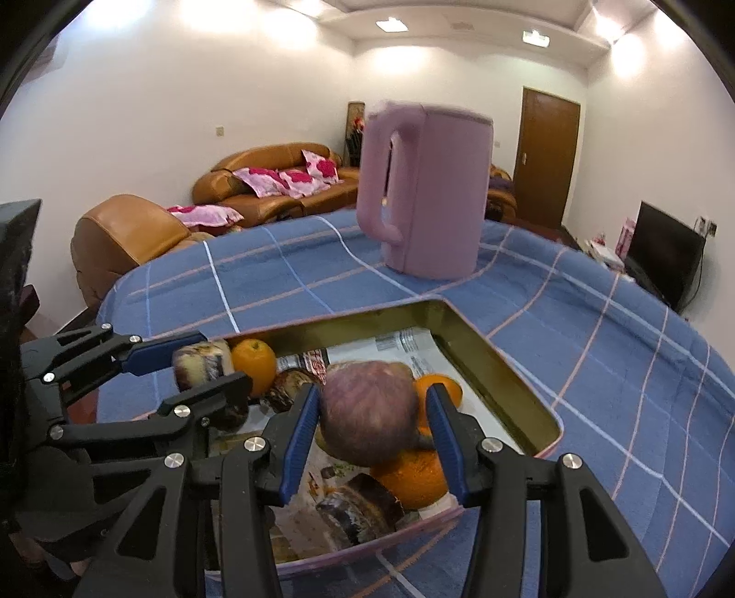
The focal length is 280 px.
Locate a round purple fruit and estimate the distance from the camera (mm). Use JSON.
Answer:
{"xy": [370, 414], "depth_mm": 98}

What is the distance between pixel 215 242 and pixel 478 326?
35.2 cm

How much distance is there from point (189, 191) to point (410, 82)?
3.418 m

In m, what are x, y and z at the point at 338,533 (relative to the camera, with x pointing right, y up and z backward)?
(-0.014, -0.095, -0.097)

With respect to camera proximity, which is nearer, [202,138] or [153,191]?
[153,191]

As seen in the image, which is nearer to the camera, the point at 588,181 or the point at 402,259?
the point at 402,259

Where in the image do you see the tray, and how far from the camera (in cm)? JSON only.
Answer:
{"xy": [500, 382], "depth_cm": 17.4}

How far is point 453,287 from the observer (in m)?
0.331

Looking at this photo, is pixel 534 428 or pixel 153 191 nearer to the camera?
pixel 534 428

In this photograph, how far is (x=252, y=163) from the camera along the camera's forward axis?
2193 mm

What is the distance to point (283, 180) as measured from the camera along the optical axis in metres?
2.174

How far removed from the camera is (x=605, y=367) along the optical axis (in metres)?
0.218

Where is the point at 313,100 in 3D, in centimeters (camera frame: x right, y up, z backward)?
(-74.7, 284.1, -287.3)

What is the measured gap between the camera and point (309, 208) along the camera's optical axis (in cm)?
211.2

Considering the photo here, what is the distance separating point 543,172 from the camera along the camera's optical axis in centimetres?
310.5

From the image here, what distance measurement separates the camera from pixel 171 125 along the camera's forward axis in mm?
1496

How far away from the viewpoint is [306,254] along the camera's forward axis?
36.3 centimetres

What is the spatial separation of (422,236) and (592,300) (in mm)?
231

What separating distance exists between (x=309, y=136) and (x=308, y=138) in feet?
0.114
